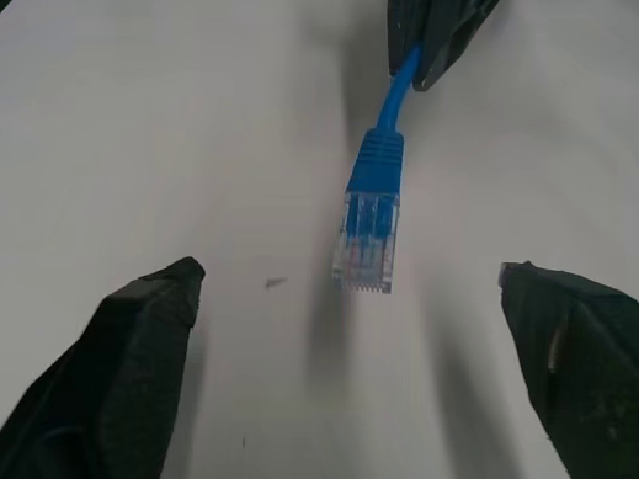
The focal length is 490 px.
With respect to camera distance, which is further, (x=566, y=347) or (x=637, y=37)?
(x=637, y=37)

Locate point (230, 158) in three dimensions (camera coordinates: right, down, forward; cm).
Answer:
(-3.4, -3.1, 18.3)

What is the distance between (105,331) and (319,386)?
7.4 cm

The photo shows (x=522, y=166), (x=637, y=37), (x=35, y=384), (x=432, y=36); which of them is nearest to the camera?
(x=35, y=384)

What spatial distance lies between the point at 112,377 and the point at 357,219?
0.06 metres

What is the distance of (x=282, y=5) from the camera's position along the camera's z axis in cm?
24.1

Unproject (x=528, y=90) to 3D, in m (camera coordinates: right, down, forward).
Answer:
(0.084, -0.060, 0.194)

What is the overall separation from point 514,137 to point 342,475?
0.434 feet

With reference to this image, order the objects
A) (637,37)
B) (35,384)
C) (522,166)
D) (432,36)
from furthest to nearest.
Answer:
1. (637,37)
2. (522,166)
3. (432,36)
4. (35,384)

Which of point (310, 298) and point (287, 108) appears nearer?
point (310, 298)

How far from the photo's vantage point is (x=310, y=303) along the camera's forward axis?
5.73 inches

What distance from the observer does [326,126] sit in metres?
0.19

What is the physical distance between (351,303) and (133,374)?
3.37 inches

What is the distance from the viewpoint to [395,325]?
0.14 metres

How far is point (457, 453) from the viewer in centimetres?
11.9

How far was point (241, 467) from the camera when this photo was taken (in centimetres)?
11.9

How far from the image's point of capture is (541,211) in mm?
159

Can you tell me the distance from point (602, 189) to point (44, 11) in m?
0.28

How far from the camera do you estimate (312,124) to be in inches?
7.52

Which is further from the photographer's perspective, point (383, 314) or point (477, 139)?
point (477, 139)

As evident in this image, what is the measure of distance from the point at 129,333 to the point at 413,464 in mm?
82

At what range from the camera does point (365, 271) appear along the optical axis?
0.326ft

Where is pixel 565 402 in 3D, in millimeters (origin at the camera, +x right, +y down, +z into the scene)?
(39, 26, 78)
